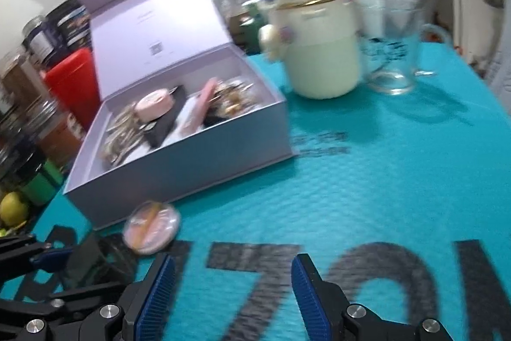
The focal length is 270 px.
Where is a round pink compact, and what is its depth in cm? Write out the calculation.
Pixel: (152, 225)
Edges: (132, 250), (170, 204)
Size in pixels = √((170 - 132)² + (250 - 204)²) = 60 px
Real size ≈ 5.2 cm
Depth = focal length × real size / size in pixels = 270 × 5.2 / 60 = 23.4 cm
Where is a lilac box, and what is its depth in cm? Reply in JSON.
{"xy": [157, 27], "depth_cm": 37.2}
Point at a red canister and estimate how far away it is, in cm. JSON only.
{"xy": [70, 80], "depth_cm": 35.5}
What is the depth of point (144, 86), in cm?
37.7
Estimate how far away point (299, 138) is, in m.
0.256
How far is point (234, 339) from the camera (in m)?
0.148
